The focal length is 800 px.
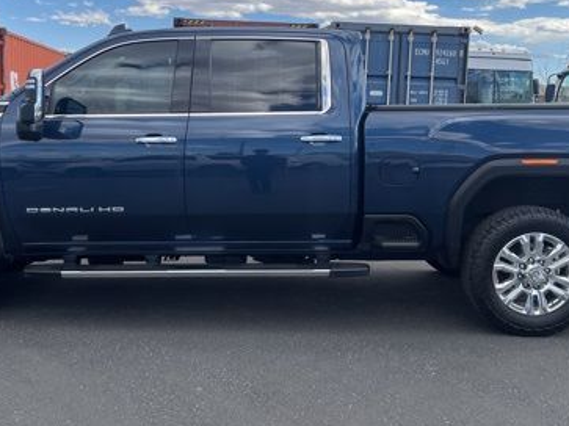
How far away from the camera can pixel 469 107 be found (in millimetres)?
5414

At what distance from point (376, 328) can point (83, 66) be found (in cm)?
270

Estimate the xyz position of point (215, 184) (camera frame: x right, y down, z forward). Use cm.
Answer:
(-46, -19, 529)

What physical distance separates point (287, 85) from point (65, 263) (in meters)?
1.96

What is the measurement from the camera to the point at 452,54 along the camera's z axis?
14.7 m

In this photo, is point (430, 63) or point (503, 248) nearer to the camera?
point (503, 248)

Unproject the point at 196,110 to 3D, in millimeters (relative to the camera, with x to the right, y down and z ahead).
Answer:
(-593, -694, 5373)

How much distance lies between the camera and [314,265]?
5.55 meters

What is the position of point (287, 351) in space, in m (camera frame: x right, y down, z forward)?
(0.02, 0.87, 5.10)

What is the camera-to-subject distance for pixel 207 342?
524cm

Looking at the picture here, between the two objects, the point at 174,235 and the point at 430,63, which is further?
the point at 430,63

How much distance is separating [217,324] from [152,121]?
4.86 ft

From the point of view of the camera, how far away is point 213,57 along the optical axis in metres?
5.48

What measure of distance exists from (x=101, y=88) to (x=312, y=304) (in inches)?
90.1

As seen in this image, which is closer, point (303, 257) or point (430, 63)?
point (303, 257)

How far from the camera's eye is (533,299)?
5407 mm

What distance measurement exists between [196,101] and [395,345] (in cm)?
209

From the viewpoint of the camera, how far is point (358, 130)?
534cm

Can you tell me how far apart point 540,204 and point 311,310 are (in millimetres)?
1822

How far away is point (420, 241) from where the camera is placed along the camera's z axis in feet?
17.9

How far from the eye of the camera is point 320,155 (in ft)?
17.4
